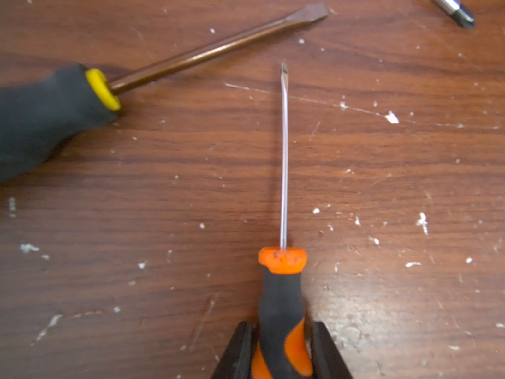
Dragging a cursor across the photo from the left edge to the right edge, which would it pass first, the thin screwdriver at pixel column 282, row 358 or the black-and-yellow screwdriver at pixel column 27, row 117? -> the black-and-yellow screwdriver
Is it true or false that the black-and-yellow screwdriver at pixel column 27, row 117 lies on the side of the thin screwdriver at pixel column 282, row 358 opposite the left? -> false
